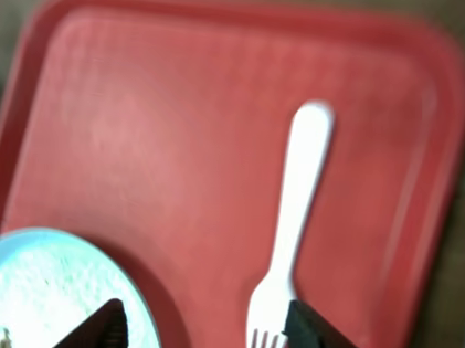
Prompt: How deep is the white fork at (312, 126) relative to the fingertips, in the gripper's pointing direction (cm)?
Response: approx. 14.1 cm

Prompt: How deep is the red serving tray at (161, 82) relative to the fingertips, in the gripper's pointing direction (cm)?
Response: approx. 18.7 cm

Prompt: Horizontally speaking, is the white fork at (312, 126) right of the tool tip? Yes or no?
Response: yes

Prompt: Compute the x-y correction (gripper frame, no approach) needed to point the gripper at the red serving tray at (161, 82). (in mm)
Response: left by 33 mm, then up by 32 mm

